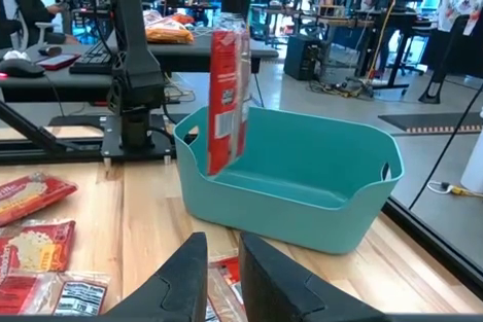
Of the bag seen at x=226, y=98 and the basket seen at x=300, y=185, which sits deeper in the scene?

That would be the basket.

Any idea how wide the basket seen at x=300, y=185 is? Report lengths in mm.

Something like 240 millimetres.

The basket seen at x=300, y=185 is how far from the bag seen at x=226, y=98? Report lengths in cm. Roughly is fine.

It's about 24 centimetres.

